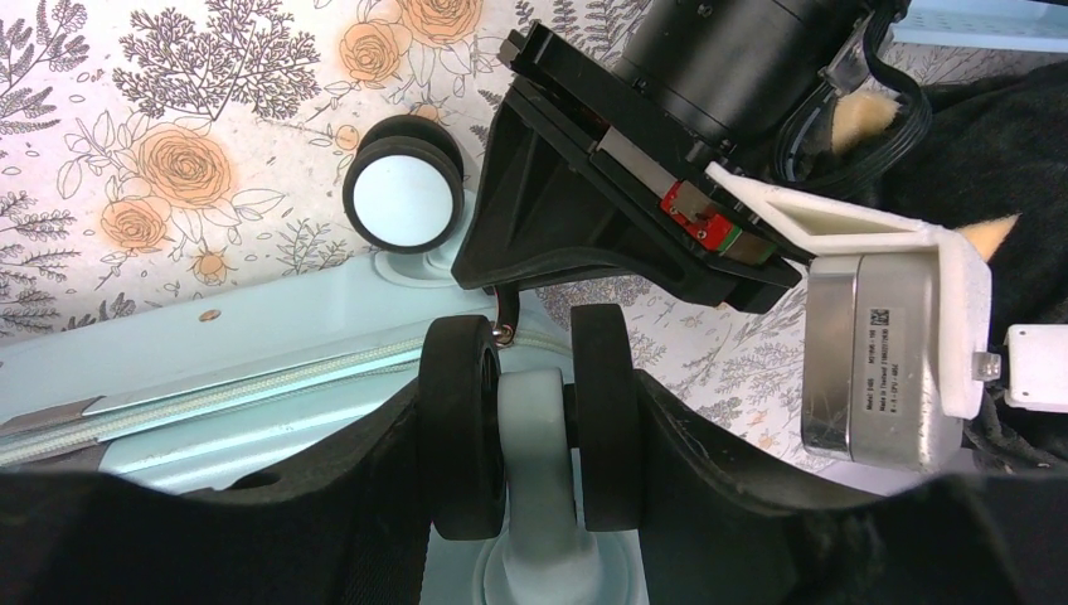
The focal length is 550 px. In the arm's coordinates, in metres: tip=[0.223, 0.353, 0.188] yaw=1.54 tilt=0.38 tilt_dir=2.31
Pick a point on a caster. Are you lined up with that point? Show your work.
Caster: at (606, 387)
Spot straight below the gripper: (446, 157)
Gap right in the image: about 0.006 m
Gap up in the image: about 0.023 m (as if seen from straight overhead; perspective puts the point's pixel below the landing spot)
Image right, in the arm's axes = (cos(yaw), sin(yaw)) = (cos(1.54), sin(1.54)) = (0.031, 1.000)
Image up, in the arm's axes = (-sin(yaw), cos(yaw)) = (-1.000, 0.031)
Move = gap right * image right + gap up * image up = 0.006 * (0.031, 1.000) + 0.023 * (-1.000, 0.031) = (-0.023, 0.007) m
Goal = tip + move = (0.223, 0.353) + (-0.023, 0.007) = (0.200, 0.360) m
Length of the move = sqrt((-0.023)^2 + 0.007^2) = 0.024 m
Lined up (within 0.02 m)? 0.024 >= 0.02, so no
